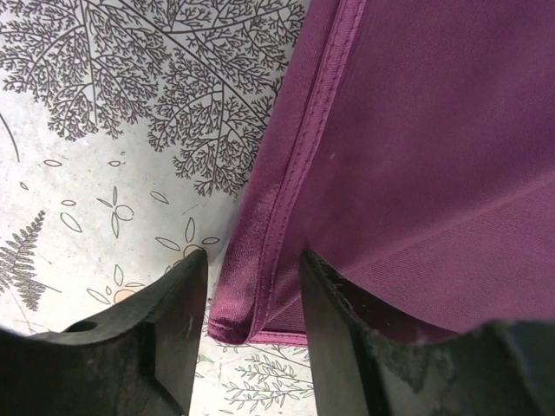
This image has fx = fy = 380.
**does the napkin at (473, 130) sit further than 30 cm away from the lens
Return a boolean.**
false

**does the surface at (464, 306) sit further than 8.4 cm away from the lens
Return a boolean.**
true

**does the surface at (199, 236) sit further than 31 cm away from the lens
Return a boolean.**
false

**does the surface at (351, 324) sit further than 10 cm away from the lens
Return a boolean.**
false

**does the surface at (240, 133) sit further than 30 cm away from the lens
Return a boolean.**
false

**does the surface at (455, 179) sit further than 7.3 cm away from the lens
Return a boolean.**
true

